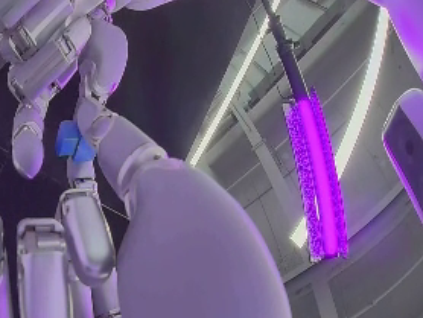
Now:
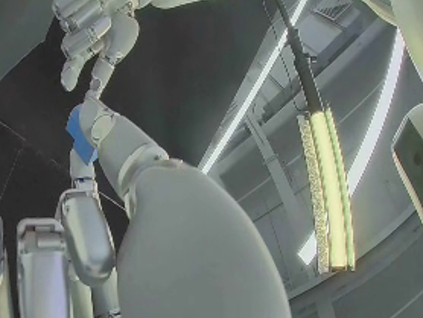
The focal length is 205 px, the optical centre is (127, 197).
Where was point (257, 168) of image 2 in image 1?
[246, 154]
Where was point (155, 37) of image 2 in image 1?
[134, 35]
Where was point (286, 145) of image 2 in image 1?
[273, 129]
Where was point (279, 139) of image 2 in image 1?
[265, 124]
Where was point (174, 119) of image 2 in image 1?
[158, 115]
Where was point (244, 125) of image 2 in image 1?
[230, 113]
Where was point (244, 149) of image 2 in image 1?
[231, 137]
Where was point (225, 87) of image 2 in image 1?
[209, 78]
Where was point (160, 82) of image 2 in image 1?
[142, 80]
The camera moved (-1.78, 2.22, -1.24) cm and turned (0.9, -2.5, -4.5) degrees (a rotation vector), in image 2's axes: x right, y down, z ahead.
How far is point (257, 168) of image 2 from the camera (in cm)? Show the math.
Match in image 1: (246, 154)
Lens distortion: too large to triangulate
Depth ~ 257.8 cm
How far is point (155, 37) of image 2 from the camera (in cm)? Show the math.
Match in image 1: (134, 35)
Lens distortion: too large to triangulate
Depth ~ 85.8 cm
